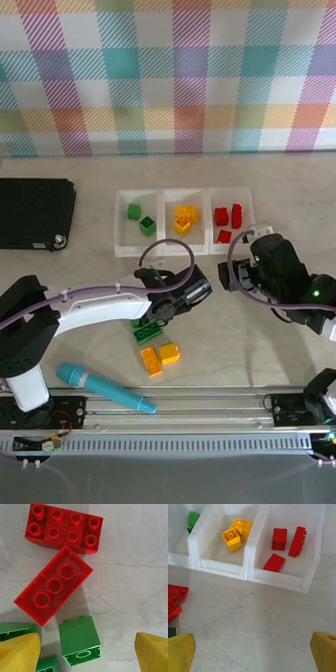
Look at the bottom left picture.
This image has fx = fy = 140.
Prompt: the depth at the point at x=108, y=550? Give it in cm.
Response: Approximately 14.1 centimetres.

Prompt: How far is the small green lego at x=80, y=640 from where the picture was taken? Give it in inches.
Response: 4.4 inches from the camera.

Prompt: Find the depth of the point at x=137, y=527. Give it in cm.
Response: 14.3 centimetres from the camera.

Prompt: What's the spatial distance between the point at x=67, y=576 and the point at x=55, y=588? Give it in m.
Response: The distance is about 0.014 metres.

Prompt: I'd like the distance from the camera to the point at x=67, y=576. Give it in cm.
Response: It's 11.8 centimetres away.

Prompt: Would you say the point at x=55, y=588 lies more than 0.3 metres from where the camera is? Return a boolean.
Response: false

